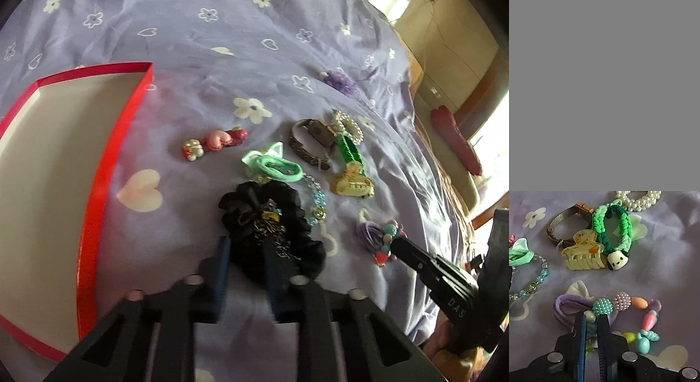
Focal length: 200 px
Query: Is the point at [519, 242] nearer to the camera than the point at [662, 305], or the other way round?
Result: The point at [662, 305]
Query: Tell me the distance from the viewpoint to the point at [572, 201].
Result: 257 millimetres
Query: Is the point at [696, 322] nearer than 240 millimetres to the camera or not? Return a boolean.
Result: True
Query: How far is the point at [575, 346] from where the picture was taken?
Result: 90 millimetres
